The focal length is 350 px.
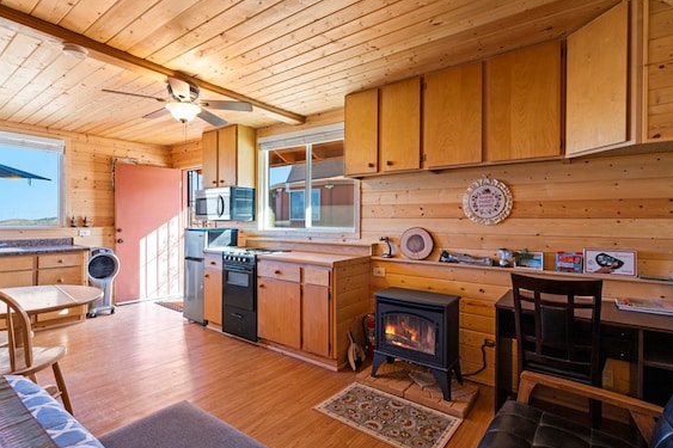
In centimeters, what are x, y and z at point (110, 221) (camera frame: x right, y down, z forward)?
(-351, -4, 532)

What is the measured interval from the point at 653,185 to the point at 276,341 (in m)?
3.22

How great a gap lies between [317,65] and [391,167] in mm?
1036

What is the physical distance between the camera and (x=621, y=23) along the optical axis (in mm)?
1971

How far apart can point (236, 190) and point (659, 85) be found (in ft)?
12.8

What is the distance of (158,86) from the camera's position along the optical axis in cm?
315

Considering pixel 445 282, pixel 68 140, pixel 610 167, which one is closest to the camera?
pixel 610 167

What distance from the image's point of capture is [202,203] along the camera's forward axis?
476 cm

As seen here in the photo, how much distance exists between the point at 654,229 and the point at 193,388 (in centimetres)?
343

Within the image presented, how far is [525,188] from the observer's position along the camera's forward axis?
2786 millimetres

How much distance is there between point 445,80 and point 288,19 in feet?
4.35

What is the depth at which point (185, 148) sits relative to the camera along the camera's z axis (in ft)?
19.0

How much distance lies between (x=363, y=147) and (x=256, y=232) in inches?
81.7

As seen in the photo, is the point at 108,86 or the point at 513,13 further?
the point at 108,86

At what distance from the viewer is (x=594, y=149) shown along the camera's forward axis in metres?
2.15

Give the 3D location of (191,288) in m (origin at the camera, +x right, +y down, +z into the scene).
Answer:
(-1.86, 0.83, 4.44)

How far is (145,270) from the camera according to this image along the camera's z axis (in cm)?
549

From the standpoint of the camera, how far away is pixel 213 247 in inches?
171

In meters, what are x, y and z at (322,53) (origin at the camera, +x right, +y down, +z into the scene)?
(-0.11, -1.25, 2.56)

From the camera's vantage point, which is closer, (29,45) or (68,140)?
(29,45)

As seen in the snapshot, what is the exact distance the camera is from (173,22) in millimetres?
2111

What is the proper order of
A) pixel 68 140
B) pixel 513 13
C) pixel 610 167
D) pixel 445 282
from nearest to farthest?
pixel 513 13 → pixel 610 167 → pixel 445 282 → pixel 68 140
